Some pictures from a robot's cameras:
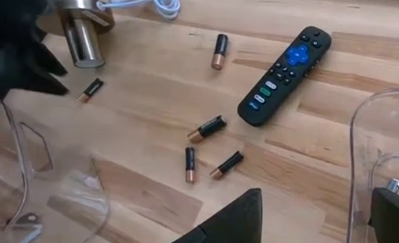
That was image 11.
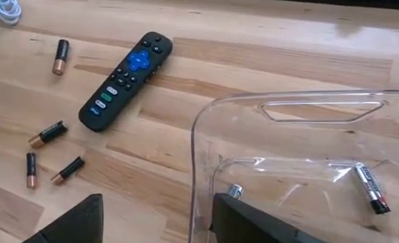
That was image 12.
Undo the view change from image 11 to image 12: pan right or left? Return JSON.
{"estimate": "left"}
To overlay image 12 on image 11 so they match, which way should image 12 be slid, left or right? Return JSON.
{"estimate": "right"}
